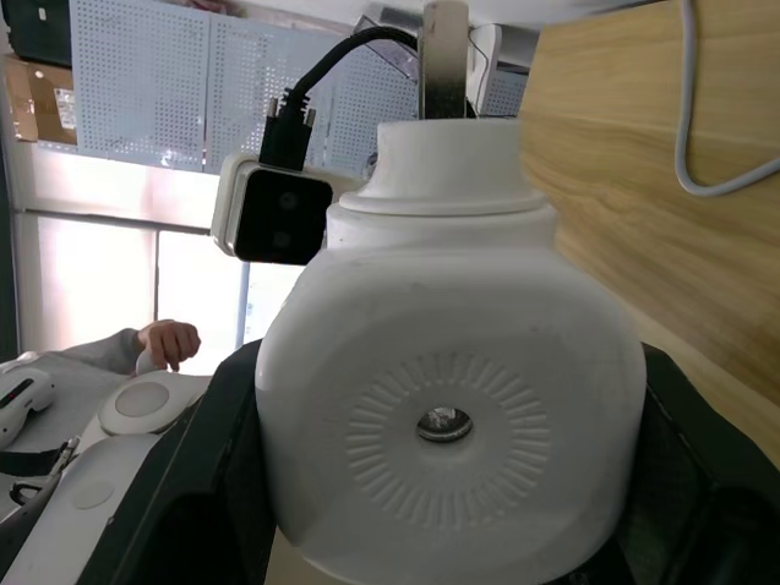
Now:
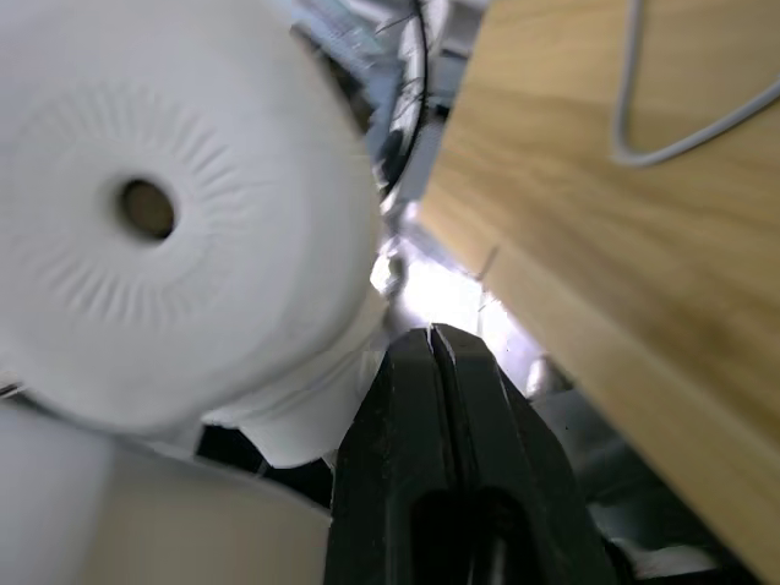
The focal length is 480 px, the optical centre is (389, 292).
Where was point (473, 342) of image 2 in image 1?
on the gripper
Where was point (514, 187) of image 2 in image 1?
[582, 214]
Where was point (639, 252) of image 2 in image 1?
[713, 279]
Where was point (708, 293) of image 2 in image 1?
out of view
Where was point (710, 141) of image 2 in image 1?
[775, 172]
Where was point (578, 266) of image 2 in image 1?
[653, 292]
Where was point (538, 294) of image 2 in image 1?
hidden
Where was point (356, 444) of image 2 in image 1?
on the gripper
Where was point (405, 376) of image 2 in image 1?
on the gripper
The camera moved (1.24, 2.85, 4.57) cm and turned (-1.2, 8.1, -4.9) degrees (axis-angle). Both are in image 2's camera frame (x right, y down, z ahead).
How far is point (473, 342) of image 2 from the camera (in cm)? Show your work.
In image 1: it moves with the camera, so can't triangulate
Depth by eye ≈ 7.9 cm
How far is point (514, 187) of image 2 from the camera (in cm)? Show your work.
In image 1: (582, 214)
Lens distortion: small
Corrected for the turn = (582, 214) rotated by (1.2, -8.1, 4.9) degrees = (513, 221)
Parallax in y = 221 − 187 = 34 px
Pixels from centre = 221 − 292 = -71 px
Depth = (focal length × move down − pixels from centre × move ahead) ÷ parallax = (480 × 2.85 − (-71) × 4.57) ÷ 34 = (1368 − (-324.47)) ÷ 34 = 1692.47 ÷ 34 = 49.8 cm
